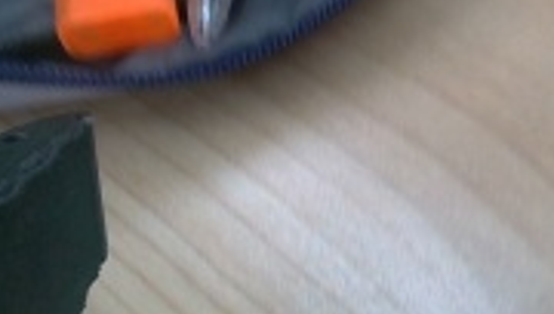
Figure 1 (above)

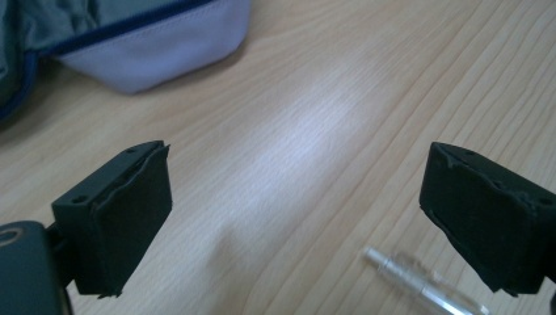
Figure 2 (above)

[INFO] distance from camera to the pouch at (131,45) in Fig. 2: 16 cm
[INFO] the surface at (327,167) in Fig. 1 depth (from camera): 14 cm
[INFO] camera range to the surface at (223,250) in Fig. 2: 14 cm
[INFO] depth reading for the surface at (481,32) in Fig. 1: 16 cm
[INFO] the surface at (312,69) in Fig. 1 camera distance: 15 cm
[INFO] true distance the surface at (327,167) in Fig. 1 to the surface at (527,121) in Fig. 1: 5 cm
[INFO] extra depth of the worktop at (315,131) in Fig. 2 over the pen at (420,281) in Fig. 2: 4 cm
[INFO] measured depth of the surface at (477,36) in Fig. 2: 20 cm
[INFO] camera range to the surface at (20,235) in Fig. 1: 8 cm
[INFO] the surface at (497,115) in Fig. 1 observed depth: 14 cm
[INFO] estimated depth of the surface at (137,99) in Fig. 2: 18 cm
